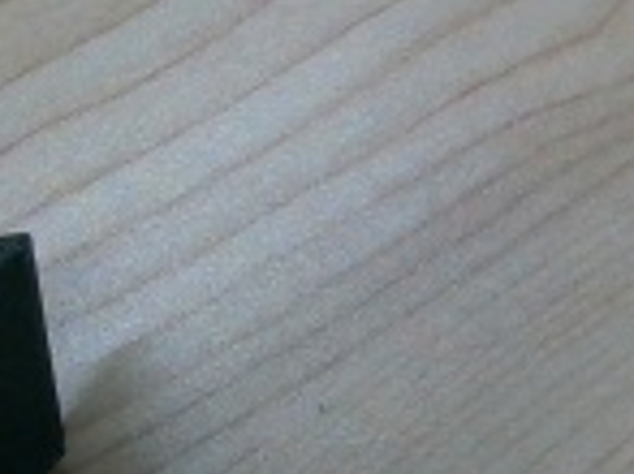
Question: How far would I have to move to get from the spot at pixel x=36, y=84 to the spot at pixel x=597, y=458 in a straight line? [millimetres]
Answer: About 78mm.

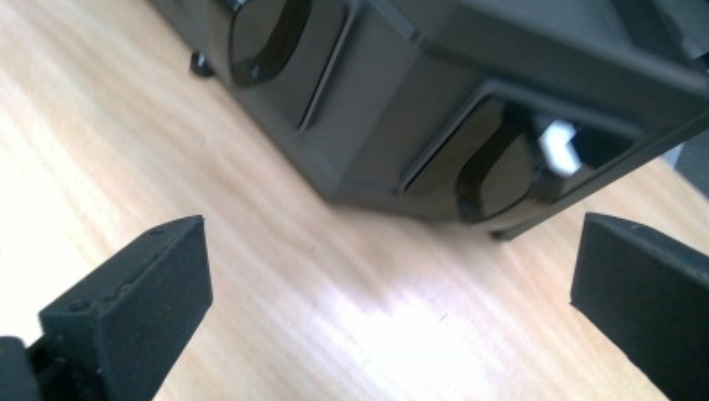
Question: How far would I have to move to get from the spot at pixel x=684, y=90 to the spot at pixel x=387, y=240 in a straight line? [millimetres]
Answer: About 159mm.

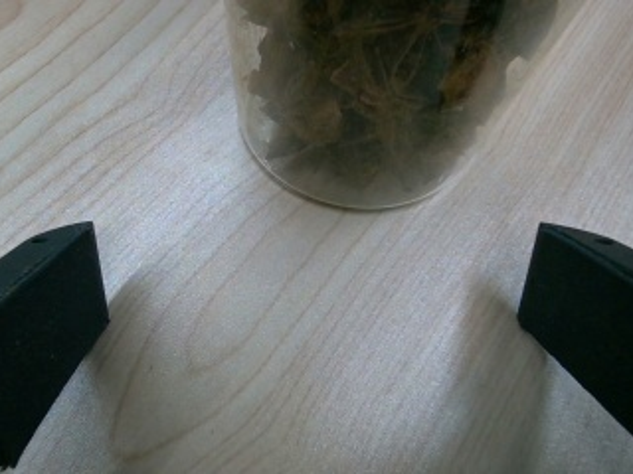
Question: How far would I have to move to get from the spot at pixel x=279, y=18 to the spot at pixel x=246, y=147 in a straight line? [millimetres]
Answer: About 53mm.

